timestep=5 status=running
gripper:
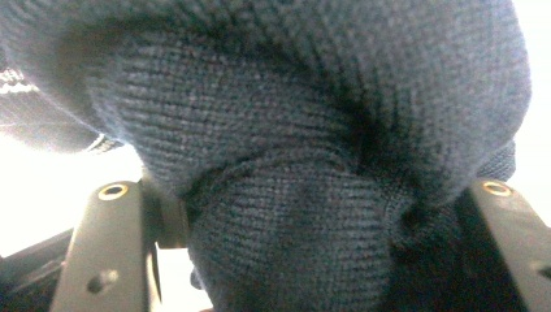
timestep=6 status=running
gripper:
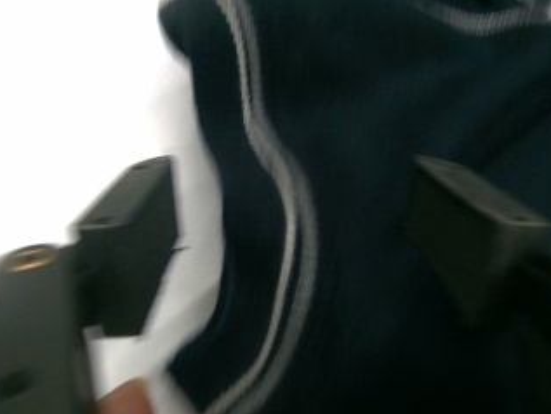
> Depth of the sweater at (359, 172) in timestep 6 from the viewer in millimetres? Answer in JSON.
{"value_mm": 135}
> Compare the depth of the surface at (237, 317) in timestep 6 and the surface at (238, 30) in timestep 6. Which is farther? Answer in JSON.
{"value": "surface at (238, 30) in timestep 6"}
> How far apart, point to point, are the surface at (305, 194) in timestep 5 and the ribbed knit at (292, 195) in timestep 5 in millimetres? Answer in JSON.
{"value_mm": 3}
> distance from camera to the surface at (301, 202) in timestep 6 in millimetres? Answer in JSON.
{"value_mm": 131}
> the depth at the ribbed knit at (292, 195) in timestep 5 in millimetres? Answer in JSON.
{"value_mm": 65}
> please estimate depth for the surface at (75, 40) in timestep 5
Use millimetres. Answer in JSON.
{"value_mm": 60}
